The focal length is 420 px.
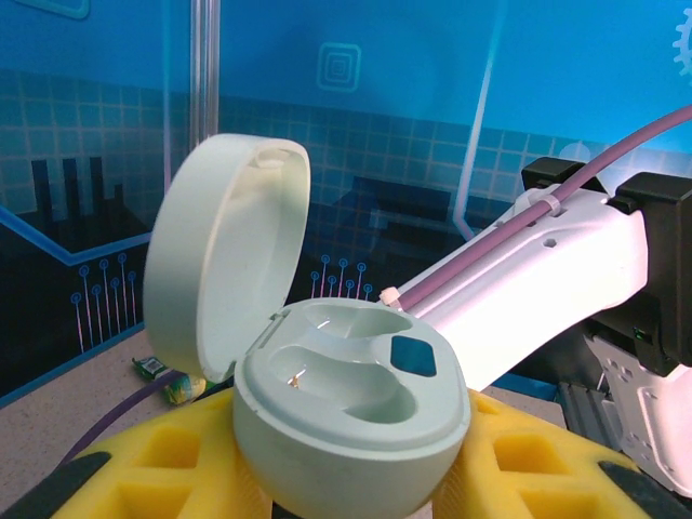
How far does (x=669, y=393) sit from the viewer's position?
0.266 m

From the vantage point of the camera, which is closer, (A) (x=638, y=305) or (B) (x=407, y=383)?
(B) (x=407, y=383)

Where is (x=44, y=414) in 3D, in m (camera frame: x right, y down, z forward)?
(-0.377, 0.195, 0.521)

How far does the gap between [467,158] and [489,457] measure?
2.230 ft

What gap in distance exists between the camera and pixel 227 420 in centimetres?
7.0

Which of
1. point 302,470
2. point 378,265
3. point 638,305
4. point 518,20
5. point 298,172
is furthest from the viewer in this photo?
point 378,265

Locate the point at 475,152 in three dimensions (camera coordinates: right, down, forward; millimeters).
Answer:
(210, -172, 683)

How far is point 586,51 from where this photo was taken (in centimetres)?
59.9

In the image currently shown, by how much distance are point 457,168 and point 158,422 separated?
0.688 metres

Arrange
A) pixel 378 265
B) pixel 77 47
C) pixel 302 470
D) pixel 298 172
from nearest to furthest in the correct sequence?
pixel 302 470, pixel 298 172, pixel 77 47, pixel 378 265

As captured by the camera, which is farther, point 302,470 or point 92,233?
point 92,233

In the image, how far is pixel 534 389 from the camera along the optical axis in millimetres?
732

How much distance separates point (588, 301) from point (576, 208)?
4.5 cm

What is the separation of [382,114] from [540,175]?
1.688 feet

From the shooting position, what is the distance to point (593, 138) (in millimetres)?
626

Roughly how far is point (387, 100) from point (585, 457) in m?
0.707

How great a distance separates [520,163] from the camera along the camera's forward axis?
66.6cm

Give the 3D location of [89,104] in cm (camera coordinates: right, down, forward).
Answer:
(-36.7, -22.1, 59.6)

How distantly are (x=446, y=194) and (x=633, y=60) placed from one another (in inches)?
12.46

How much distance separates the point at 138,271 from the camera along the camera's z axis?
2.480 ft

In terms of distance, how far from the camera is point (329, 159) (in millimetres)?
762

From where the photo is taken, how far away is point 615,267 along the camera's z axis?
19.8cm

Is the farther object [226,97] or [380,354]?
[226,97]
